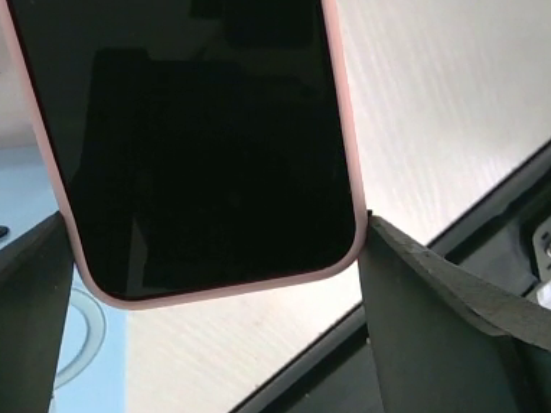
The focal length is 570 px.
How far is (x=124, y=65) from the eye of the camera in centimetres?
11.6

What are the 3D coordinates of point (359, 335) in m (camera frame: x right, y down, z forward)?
(0.048, 0.075, 0.342)

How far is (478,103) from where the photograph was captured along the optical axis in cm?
27.8

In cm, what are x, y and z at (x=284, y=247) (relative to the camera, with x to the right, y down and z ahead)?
(0.2, 0.9, 13.4)

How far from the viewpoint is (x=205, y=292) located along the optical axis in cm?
13.6

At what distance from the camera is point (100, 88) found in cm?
11.7

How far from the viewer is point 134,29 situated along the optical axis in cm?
11.4

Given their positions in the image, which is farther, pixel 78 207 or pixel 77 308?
pixel 77 308

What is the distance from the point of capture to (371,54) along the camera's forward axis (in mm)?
224

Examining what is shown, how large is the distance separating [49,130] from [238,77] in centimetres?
4.3

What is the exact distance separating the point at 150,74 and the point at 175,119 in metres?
0.01

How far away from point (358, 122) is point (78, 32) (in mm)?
150

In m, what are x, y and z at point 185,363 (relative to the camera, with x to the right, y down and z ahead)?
(-0.043, 0.074, 0.271)

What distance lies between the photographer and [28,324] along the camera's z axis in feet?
0.35

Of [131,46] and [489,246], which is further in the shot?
[489,246]

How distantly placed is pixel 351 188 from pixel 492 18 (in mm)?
162

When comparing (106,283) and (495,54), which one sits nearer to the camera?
(106,283)

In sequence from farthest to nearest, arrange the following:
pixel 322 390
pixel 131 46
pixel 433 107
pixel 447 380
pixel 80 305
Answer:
pixel 322 390, pixel 433 107, pixel 80 305, pixel 131 46, pixel 447 380

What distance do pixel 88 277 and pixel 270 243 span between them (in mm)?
44

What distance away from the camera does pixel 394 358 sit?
0.400 ft

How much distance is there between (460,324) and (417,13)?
0.17 meters

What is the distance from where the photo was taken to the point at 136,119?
120 mm

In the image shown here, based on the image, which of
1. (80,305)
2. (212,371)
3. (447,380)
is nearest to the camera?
(447,380)
